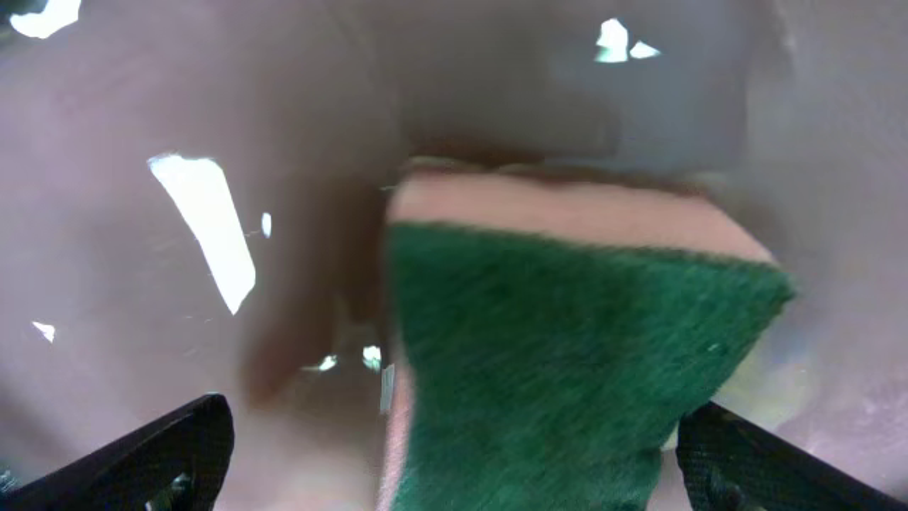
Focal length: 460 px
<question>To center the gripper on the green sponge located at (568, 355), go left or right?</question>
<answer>Right.</answer>
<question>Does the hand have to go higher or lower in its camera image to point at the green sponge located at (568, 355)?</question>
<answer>Up.</answer>
